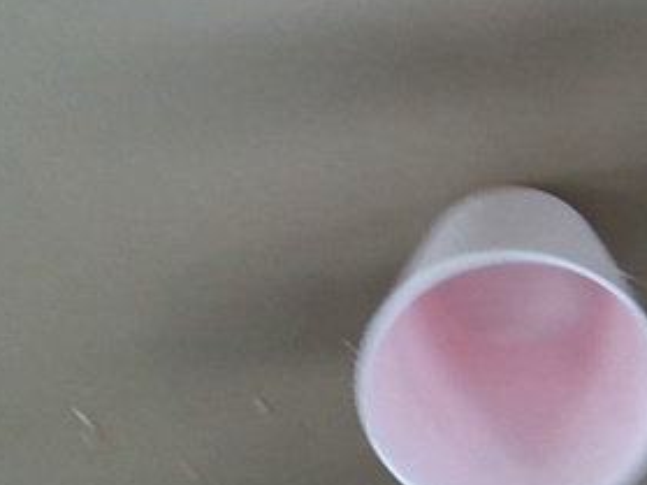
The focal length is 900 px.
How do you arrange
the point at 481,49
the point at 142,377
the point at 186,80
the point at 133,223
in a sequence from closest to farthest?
the point at 481,49 → the point at 186,80 → the point at 133,223 → the point at 142,377

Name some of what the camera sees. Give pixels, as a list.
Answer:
- cup (513,393)

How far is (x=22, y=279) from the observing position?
0.326 metres

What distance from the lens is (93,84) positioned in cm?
29.4

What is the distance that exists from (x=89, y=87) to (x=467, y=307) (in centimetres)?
13.9

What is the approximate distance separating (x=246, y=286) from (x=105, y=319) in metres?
0.052

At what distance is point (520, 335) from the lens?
0.976ft

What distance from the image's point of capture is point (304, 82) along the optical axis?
28.2 centimetres

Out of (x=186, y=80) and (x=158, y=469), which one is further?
(x=158, y=469)

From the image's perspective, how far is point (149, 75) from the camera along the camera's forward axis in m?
0.290

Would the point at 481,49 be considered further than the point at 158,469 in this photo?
No

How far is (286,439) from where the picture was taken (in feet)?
1.092

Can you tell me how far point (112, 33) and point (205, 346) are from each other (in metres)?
0.109

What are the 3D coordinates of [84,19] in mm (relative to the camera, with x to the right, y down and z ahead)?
(-72, -68, 287)

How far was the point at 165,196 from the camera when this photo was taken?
12.00 inches

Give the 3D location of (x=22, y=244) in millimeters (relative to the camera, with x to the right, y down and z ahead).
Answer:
(-99, 1, 320)

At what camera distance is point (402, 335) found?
0.835 ft

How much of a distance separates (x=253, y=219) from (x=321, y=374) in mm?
61
